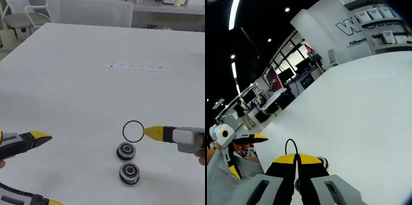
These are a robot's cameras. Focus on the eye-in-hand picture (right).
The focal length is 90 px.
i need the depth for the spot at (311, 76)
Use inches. 94.0
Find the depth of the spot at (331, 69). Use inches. 39.8
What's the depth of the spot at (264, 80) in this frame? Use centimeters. 487.2
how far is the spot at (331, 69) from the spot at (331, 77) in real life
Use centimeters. 34.6
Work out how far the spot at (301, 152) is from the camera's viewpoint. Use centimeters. 23.9
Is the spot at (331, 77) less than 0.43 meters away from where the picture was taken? no
